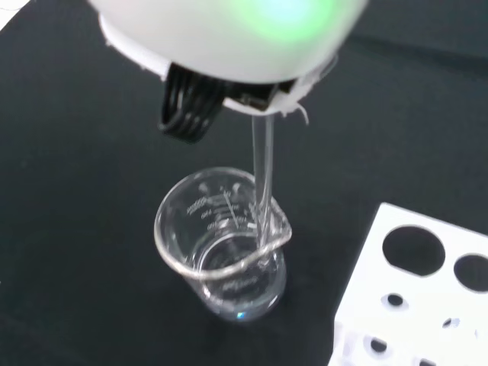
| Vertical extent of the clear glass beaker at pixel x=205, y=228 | 3.9in |
